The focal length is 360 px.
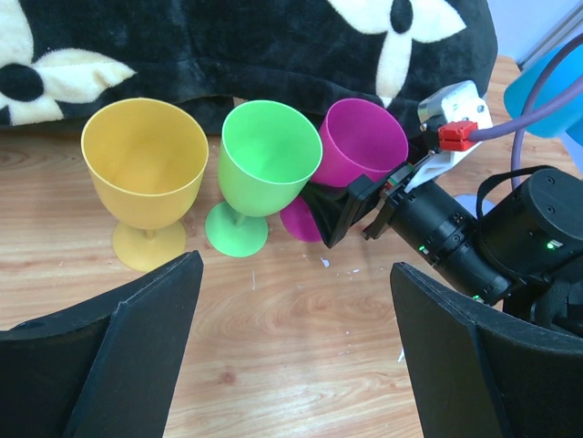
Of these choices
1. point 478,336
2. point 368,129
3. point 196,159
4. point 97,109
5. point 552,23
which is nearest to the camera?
point 478,336

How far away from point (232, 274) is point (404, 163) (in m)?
0.220

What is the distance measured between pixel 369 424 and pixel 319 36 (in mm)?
400

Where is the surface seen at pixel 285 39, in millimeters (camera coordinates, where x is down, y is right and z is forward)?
(-176, -11, 341)

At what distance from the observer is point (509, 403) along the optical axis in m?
0.067

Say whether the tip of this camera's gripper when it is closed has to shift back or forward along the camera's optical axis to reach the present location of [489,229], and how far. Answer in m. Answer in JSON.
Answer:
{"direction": "forward", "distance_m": 0.109}

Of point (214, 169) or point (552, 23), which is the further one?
point (552, 23)

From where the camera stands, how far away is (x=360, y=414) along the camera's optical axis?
0.375 metres

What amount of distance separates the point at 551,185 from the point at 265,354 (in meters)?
0.293

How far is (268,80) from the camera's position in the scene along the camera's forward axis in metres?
0.360

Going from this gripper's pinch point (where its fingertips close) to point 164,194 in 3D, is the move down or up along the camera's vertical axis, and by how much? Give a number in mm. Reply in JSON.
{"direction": "up", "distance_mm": 37}

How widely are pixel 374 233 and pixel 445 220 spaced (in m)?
0.069

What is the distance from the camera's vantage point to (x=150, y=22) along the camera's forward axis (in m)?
0.297

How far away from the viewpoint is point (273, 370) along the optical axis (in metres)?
0.367

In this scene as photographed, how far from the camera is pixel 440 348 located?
0.098 meters

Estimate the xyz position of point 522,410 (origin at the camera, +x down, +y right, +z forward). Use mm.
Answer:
(34, 41, 64)

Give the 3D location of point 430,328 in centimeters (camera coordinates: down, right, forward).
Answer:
(3.2, 4.0, 10.6)

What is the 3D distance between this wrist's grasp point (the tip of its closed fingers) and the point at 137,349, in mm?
72

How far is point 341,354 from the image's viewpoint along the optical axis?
39.7 cm

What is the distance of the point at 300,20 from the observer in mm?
334

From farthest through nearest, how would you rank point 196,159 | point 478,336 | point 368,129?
point 368,129 → point 196,159 → point 478,336

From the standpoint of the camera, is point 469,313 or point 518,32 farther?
point 518,32

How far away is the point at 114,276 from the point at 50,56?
20.3cm

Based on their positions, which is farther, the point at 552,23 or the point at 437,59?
the point at 552,23

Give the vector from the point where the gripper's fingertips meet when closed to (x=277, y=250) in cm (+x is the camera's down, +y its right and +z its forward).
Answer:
(1.5, -2.3, 27.9)

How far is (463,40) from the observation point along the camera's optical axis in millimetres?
396

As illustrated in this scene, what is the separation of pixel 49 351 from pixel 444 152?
0.833 ft
